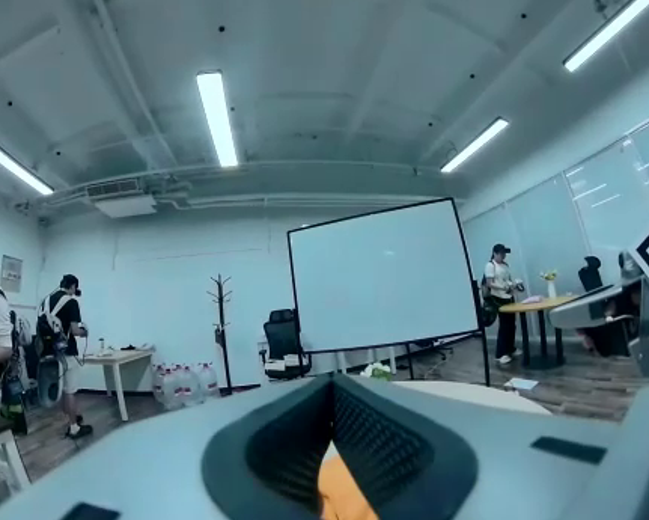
pixel 441,168 depth estimate:
307 cm
pixel 244,208 depth from viewpoint:
362 cm
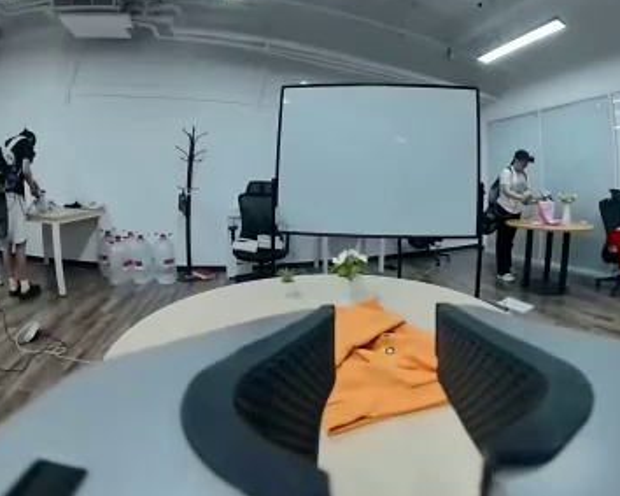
pixel 480,55 depth estimate:
216 cm
pixel 331,74 depth from viewpoint:
319 cm
